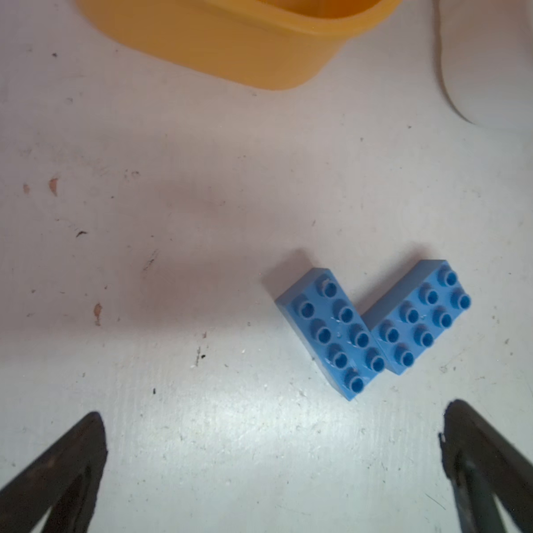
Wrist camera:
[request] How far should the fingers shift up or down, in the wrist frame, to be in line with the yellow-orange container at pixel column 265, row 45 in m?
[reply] up 0.107 m
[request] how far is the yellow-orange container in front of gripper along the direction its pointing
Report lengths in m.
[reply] 0.087 m
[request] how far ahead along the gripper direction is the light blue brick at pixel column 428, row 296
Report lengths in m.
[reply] 0.085 m
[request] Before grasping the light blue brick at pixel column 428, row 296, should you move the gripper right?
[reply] yes
